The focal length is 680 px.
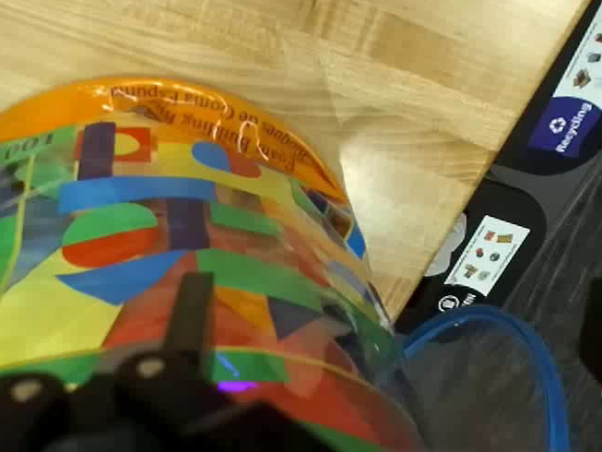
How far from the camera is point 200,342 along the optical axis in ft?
0.406

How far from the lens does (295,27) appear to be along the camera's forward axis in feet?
1.228

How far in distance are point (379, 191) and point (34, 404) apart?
13.66 inches

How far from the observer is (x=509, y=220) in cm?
102.7

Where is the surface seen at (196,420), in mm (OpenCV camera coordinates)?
(-15, 27, 95)

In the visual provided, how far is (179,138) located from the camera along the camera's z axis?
33.4 cm

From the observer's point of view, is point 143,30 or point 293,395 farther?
point 143,30

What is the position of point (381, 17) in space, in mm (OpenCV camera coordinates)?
(44, -115, 376)

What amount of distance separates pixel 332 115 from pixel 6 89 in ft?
0.616

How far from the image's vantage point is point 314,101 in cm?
39.7

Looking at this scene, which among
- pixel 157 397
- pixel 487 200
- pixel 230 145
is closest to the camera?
pixel 157 397

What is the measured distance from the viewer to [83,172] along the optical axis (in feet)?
0.971

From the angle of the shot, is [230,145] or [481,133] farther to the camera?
[481,133]

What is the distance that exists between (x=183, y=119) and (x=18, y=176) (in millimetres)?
93

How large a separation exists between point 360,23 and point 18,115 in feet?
0.642

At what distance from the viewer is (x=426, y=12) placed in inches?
14.80

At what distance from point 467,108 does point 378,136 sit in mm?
55

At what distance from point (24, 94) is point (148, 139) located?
10.5cm

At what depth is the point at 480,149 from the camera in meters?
0.422

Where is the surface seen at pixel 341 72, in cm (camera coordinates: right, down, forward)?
(2.3, -8.8, 39.0)

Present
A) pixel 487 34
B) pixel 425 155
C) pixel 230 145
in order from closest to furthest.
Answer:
pixel 230 145, pixel 487 34, pixel 425 155

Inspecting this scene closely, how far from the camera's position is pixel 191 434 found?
0.301ft

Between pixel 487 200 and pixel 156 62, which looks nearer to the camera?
pixel 156 62
